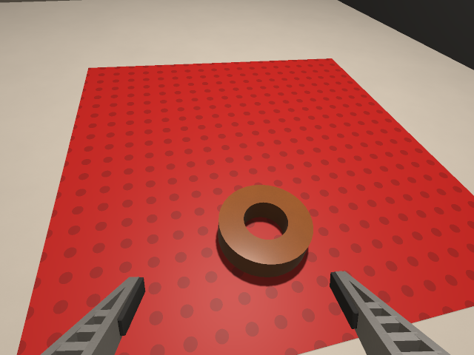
**Along the hand's own axes, what displacement gets it to the spot at <84, 59>, in centimeters? Reply in plain English.**
Approximately 20.7 centimeters left, 13.5 centimeters up and 30.8 centimeters forward.

**Looking at the image, does the roll of tape at <258, 250> sit to the right of the end effector? Return a boolean.**
true

**how far left-right is the spot at <177, 280> relative to the hand
Give it in centimeters. Reply in plain English.**
Should be 3.9 centimeters left.

**would 3 centimeters of forward travel leave the gripper short of the spot at <462, 280>
Return a boolean.**
true

**I need to center on the spot at <462, 280>. Shift left or right? Reply in plain English.**
Right for the spot at <462, 280>.

**How far ahead of the fingertips, along the approach axis, is the roll of tape at <258, 250>, in centimeters? Reply in plain English.**
Around 5.1 centimeters forward.

**Suppose you drive the end effector forward by 7 centimeters. Would you still come up short of the spot at <177, 280>? Return a boolean.**
false

